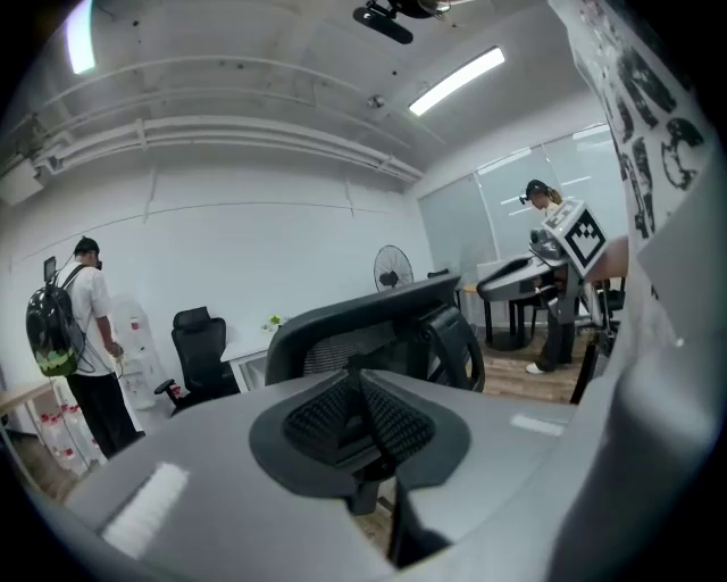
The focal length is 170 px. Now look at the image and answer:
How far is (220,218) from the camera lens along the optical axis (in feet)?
4.582

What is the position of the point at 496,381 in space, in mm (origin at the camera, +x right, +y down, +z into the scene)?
(1169, 824, 1145)

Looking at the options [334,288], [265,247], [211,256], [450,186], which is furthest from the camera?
[450,186]

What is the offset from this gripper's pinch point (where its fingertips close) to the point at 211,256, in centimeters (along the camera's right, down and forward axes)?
(-145.3, -34.4, 121.7)

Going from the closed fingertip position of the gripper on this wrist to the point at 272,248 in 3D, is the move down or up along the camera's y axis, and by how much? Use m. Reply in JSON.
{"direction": "up", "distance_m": 0.465}

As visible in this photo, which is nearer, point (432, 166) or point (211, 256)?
point (211, 256)

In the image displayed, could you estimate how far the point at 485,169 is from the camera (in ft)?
6.659

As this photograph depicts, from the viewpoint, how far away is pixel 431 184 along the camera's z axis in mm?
2791

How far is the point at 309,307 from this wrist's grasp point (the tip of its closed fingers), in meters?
1.872

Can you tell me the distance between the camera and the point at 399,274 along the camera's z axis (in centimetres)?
209.9

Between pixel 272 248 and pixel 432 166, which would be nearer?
pixel 272 248

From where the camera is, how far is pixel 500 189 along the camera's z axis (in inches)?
76.93

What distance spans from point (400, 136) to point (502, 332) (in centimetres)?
378.1

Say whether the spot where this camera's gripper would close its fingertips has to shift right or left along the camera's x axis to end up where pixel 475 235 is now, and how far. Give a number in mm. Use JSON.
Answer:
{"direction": "right", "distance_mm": 1812}

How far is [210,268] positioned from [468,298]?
11.278 feet

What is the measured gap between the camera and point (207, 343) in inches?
44.60

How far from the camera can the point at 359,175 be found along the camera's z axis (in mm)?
2671

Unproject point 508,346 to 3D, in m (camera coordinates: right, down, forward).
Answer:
(1.714, 0.700, 1.588)

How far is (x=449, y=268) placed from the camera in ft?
9.311

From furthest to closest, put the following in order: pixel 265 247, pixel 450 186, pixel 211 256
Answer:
pixel 450 186 > pixel 265 247 > pixel 211 256

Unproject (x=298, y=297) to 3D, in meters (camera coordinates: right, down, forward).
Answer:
(-0.701, 0.119, 1.814)

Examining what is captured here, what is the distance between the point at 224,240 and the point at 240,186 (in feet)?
2.225

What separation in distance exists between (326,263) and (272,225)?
77.3 centimetres

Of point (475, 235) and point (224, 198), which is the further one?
point (475, 235)

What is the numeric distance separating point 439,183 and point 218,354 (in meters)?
3.890

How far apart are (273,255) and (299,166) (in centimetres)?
137.2

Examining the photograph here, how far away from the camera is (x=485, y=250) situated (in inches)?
91.23
